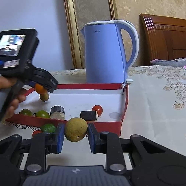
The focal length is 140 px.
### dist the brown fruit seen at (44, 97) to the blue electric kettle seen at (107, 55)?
0.244m.

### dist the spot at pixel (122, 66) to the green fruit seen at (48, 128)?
0.328m.

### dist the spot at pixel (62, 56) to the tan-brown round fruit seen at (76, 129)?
1.139m.

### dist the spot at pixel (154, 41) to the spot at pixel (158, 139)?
1.067m.

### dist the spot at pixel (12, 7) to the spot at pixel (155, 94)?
1.307m.

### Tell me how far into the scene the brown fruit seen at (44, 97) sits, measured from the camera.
0.422m.

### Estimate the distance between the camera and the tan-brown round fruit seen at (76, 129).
0.127m.

